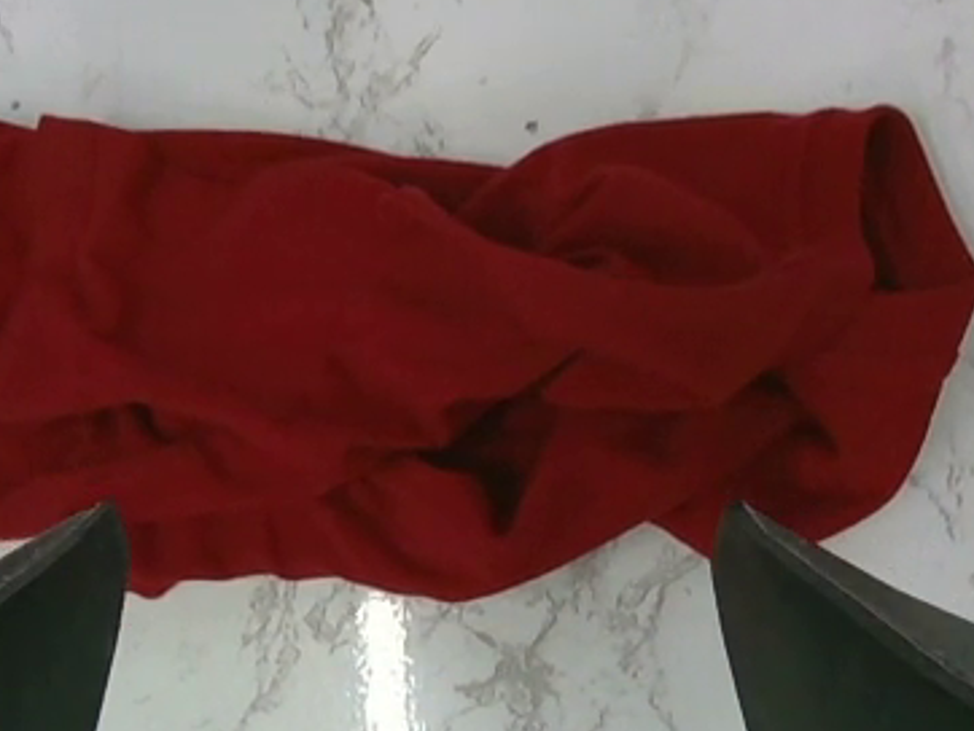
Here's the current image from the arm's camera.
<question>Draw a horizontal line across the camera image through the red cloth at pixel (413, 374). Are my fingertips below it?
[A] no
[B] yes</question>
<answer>B</answer>
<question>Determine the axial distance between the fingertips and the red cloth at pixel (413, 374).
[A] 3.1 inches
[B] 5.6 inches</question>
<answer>B</answer>
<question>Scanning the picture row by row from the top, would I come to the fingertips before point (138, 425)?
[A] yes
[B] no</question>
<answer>B</answer>
